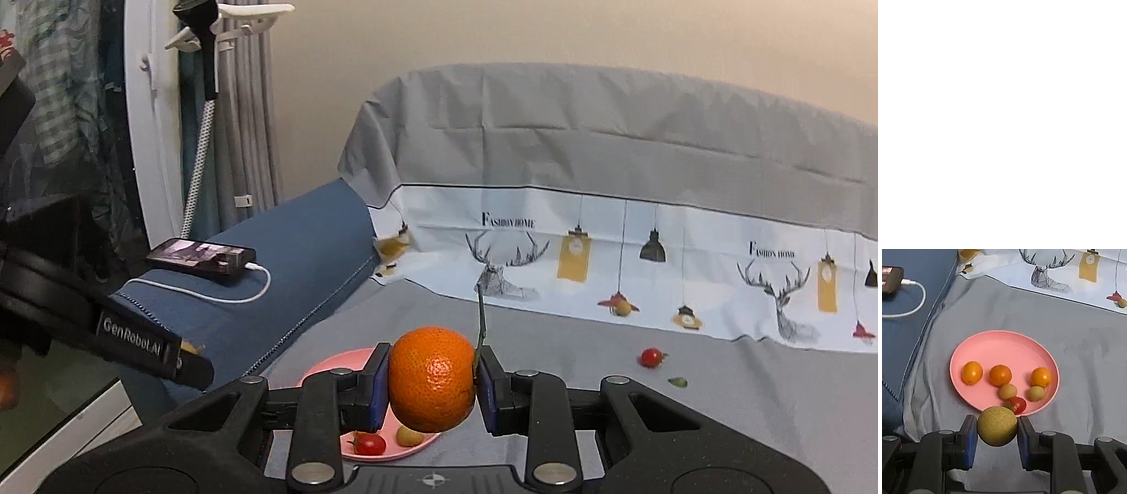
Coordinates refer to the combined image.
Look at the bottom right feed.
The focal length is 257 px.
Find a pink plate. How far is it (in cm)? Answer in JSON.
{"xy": [1002, 344], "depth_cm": 52.2}
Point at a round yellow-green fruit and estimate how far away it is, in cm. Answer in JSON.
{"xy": [997, 426], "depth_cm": 13.1}
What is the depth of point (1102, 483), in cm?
7.6
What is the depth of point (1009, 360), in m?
0.500
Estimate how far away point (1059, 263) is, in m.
0.762
